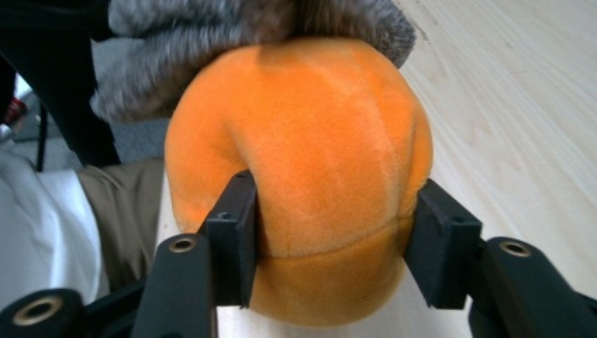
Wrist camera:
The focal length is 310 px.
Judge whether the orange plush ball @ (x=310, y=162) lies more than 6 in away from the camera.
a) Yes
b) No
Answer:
b)
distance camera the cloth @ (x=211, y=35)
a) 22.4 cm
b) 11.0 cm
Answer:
b)
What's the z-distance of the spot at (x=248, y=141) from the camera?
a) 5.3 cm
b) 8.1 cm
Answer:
b)
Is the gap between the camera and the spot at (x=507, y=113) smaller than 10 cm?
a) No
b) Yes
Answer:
a)
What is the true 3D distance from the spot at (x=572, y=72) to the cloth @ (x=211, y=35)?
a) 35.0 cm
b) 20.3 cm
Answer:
a)
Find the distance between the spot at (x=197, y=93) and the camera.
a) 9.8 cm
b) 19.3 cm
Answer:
a)
